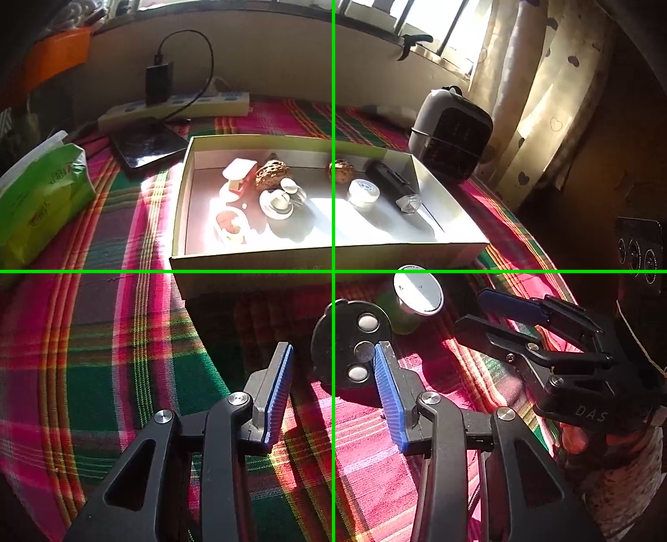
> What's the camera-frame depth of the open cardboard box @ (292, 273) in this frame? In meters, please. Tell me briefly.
It's roughly 0.141 m from the lens.
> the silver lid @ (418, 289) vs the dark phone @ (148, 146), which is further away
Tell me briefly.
I think the dark phone.
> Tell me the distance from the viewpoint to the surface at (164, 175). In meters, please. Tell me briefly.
Maybe 0.188 m.
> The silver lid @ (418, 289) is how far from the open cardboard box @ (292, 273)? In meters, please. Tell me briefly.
Best guess: 0.072 m.
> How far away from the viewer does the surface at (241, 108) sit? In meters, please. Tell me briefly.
It's 0.300 m away.
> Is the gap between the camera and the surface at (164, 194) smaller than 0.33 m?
Yep
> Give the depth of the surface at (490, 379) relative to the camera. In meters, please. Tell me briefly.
Looks like 0.157 m.
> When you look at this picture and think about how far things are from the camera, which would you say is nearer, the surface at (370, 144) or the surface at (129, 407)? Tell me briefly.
The surface at (129, 407) is nearer.
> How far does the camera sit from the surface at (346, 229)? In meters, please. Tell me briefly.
0.204 m, roughly.
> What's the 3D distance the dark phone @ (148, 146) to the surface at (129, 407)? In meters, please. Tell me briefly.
Roughly 0.261 m.
